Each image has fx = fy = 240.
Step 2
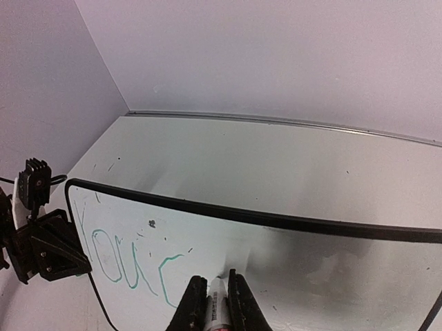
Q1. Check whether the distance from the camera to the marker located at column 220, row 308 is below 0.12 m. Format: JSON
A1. {"value": true}

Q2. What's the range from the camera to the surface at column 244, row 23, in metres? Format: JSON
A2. {"value_m": 0.379}

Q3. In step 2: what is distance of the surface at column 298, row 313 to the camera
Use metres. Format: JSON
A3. {"value_m": 0.113}

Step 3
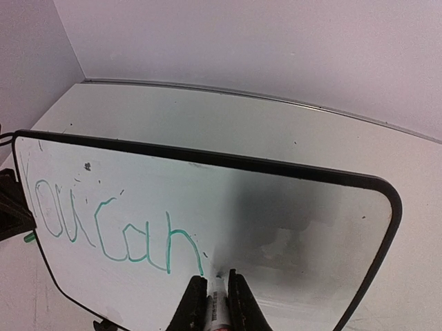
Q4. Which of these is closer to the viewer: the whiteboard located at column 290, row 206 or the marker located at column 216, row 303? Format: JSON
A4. {"value": "marker"}

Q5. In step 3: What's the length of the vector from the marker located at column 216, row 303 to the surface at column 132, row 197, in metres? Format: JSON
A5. {"value_m": 0.083}

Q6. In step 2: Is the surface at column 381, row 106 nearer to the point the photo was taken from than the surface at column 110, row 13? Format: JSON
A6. {"value": true}

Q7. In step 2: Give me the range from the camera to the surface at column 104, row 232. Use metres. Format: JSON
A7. {"value_m": 0.179}

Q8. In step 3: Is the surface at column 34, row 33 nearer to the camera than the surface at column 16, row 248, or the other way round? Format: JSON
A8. {"value": "surface at column 16, row 248"}

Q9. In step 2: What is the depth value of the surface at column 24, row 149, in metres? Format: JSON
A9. {"value_m": 0.456}

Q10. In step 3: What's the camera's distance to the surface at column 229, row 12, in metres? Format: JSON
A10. {"value_m": 0.375}

